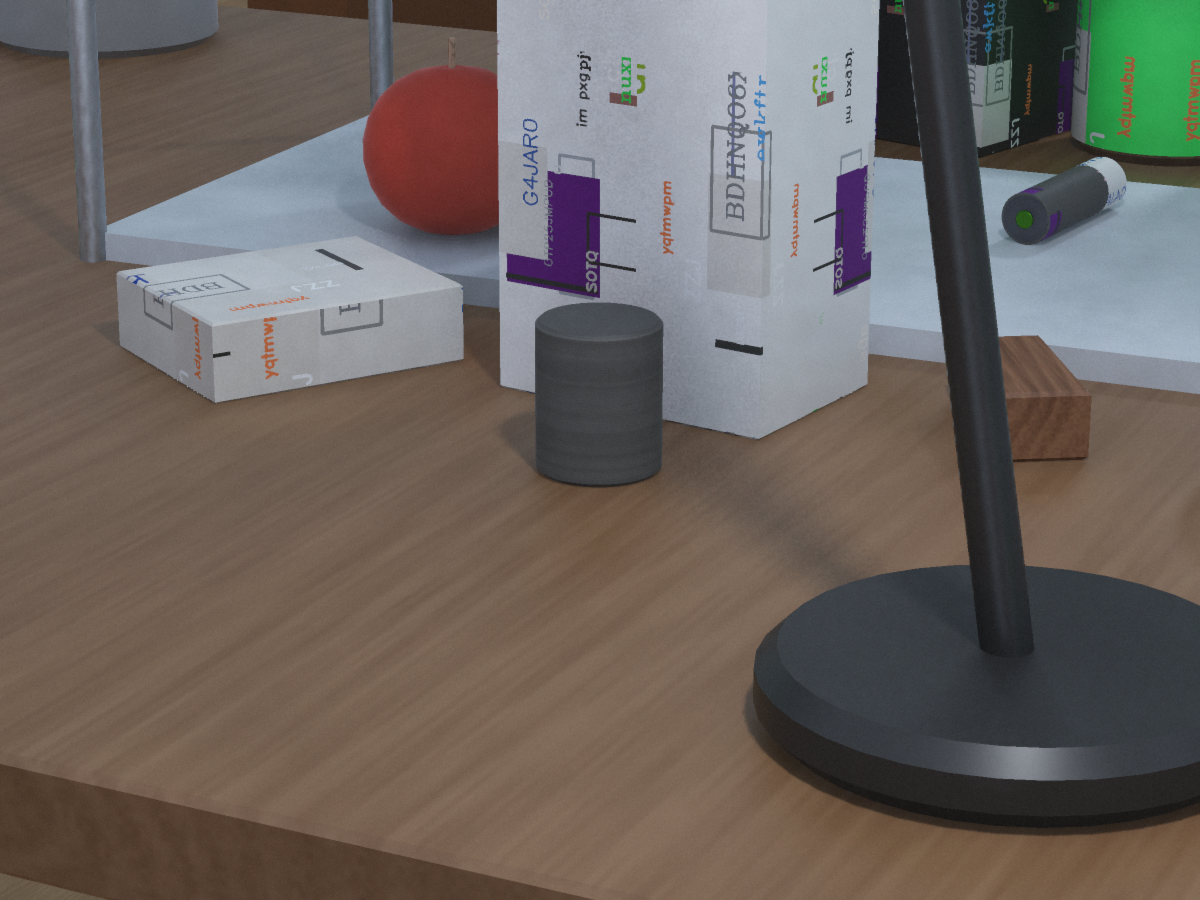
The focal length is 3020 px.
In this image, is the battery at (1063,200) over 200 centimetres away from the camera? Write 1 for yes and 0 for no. 0
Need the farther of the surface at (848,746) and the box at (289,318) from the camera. the box at (289,318)
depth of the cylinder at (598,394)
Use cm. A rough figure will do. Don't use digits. eighty-one centimetres
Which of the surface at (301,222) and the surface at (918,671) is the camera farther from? the surface at (301,222)
